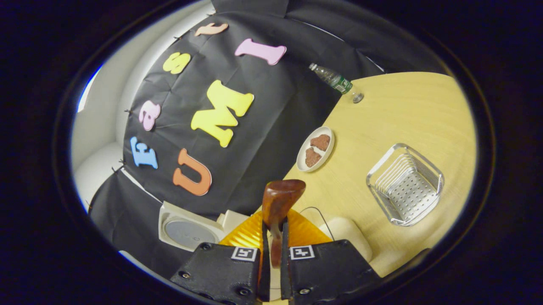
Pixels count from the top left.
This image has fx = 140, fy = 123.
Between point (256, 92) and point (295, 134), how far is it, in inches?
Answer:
12.9
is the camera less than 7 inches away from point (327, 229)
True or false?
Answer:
False
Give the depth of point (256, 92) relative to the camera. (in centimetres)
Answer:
63.3
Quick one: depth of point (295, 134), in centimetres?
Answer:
70.5
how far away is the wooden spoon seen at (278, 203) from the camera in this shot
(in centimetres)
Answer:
9.1
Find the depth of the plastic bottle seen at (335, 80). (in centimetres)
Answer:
35.4
